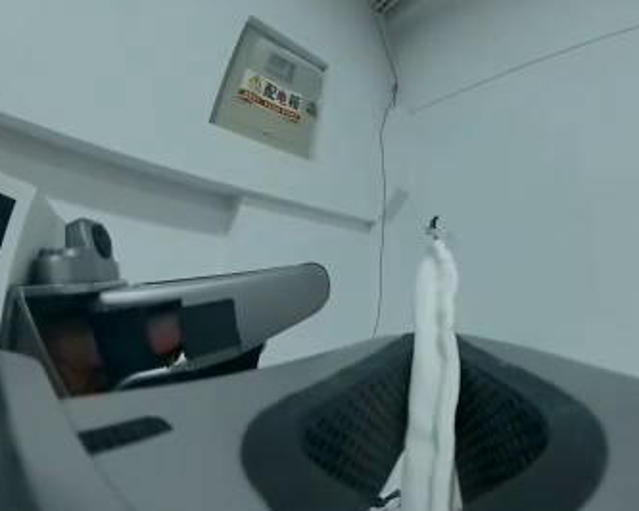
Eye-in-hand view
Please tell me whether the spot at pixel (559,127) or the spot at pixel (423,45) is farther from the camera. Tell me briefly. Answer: The spot at pixel (423,45) is the more distant one.
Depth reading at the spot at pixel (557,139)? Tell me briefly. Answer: Depth: 0.74m.
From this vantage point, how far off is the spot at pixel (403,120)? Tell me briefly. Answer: About 1.36m from the camera.
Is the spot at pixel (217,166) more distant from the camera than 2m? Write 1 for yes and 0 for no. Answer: 0
